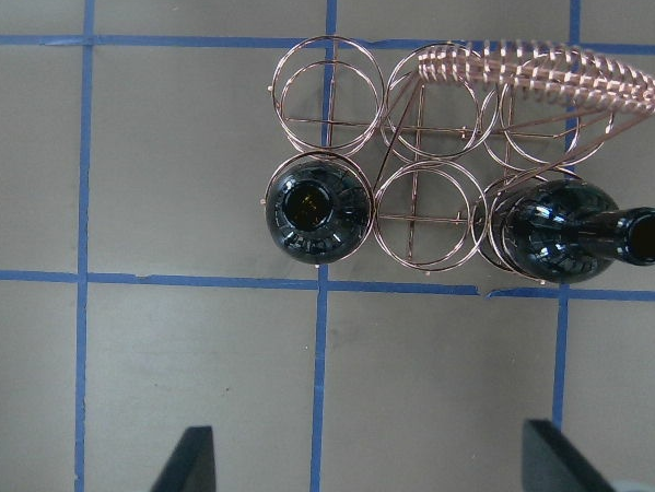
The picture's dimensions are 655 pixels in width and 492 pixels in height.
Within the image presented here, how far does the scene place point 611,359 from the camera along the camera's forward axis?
49.7 cm

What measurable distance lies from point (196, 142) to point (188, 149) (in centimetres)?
1.0

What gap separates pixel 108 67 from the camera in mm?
506

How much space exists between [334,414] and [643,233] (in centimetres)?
35.3

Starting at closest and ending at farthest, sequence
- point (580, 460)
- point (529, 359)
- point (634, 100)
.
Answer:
point (580, 460), point (634, 100), point (529, 359)

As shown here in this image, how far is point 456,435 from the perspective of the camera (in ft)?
1.663

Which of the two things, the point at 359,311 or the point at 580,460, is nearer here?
the point at 580,460

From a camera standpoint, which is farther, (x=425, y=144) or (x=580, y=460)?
(x=425, y=144)

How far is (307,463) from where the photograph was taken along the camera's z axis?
515 mm

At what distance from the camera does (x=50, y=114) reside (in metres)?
0.511

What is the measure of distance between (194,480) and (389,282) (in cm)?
39.2

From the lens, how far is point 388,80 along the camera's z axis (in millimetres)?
495

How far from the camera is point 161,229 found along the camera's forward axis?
0.511 meters

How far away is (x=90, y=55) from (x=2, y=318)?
0.932 ft

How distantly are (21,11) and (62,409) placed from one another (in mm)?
408

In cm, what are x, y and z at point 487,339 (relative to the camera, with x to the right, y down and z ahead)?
(15.9, 9.3, 50.1)

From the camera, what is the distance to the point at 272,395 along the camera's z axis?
514 mm

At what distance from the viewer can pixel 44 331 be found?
1.709 feet

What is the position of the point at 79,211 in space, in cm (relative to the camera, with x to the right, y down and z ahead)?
(-25.2, -3.5, 51.4)

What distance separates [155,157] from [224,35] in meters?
0.140

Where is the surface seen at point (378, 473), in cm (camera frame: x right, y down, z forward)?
(5.2, 23.1, 51.2)

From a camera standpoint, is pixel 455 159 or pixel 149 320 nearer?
pixel 455 159

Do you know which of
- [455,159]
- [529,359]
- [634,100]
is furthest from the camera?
[529,359]
